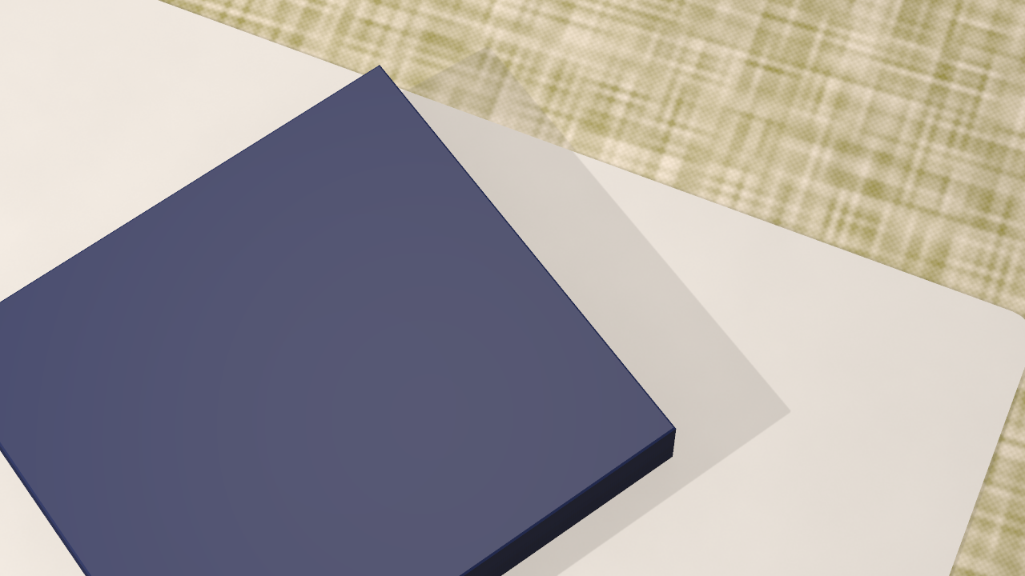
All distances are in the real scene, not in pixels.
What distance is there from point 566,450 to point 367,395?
8.1 centimetres

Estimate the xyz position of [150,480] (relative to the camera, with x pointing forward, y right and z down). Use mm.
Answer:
(930, -139, 74)

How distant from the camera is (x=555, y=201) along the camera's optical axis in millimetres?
1014

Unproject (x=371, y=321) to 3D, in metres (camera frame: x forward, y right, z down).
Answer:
(0.957, -0.056, 0.013)

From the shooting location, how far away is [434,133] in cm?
99.3

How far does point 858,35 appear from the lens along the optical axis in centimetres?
104.8

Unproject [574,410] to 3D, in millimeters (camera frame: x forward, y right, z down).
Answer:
(940, 24, 47)

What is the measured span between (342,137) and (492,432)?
0.14m

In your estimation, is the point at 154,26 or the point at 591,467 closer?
the point at 591,467

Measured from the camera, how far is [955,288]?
1.00 meters

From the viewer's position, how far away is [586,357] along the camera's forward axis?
950 mm

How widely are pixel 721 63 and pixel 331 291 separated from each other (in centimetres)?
20.5

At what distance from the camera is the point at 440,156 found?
988mm

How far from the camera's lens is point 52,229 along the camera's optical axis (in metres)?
1.01

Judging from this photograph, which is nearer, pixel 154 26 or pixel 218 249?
pixel 218 249

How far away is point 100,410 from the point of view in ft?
3.09

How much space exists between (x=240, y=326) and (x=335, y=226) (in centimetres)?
5.7

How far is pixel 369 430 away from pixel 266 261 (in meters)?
0.09

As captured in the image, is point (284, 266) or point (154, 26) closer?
point (284, 266)

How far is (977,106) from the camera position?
1.03 m

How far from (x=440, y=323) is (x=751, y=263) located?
0.14 m
